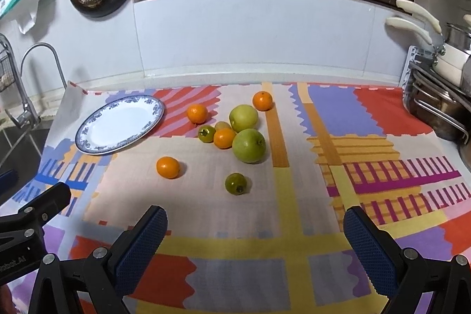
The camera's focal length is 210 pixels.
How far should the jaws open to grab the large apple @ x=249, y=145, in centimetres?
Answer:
The large apple @ x=249, y=145 measures 4.9 centimetres across.
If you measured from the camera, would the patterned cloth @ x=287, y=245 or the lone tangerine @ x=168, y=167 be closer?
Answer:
In this photo, of the patterned cloth @ x=287, y=245 and the lone tangerine @ x=168, y=167, the one closer to the camera is the patterned cloth.
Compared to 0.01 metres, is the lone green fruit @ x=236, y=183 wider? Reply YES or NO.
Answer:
YES
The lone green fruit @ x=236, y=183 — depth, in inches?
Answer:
The distance from the camera to the lone green fruit @ x=236, y=183 is 10.3 inches.
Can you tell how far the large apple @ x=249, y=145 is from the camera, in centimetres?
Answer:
Looking through the camera, the large apple @ x=249, y=145 is about 29.4 centimetres away.
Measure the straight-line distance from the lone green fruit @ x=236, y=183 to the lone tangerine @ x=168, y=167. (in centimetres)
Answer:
A straight line from the lone green fruit @ x=236, y=183 to the lone tangerine @ x=168, y=167 would be 9.9 centimetres long.
